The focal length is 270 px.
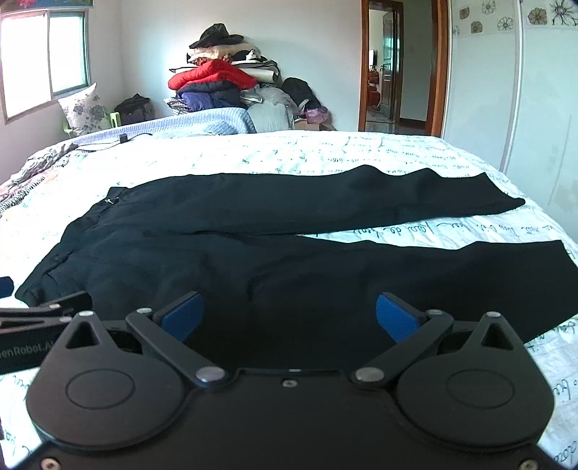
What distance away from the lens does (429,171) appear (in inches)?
16.78

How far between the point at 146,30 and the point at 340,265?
3385 mm

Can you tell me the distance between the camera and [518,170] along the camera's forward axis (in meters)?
0.70

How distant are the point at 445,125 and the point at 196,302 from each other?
1736 mm

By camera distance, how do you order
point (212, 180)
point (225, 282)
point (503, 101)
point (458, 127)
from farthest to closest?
1. point (458, 127)
2. point (503, 101)
3. point (212, 180)
4. point (225, 282)

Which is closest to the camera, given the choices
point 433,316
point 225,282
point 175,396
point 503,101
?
point 175,396

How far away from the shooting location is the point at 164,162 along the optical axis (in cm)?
60.7

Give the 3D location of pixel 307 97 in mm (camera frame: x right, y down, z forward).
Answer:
(149, -1256, 2231)

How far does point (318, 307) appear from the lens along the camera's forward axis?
0.682ft

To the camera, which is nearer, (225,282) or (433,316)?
(433,316)

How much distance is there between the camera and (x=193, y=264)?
27.2 cm

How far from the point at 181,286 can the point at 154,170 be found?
432 mm

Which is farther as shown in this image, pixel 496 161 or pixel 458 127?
pixel 458 127

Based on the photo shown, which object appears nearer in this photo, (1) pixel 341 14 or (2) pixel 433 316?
(2) pixel 433 316

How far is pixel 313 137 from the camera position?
2.327 ft

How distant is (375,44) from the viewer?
3.31m

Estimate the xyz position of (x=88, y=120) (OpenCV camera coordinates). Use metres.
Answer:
(-1.829, -1.042, 1.767)

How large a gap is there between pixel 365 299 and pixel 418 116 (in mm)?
4232

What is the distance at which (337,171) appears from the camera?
1.633 feet

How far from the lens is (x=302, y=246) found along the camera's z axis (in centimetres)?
27.7

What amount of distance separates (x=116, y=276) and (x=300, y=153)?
0.46 meters

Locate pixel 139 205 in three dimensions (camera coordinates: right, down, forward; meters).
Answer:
(-0.246, -0.050, 0.389)

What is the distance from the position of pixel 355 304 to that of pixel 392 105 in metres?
4.25
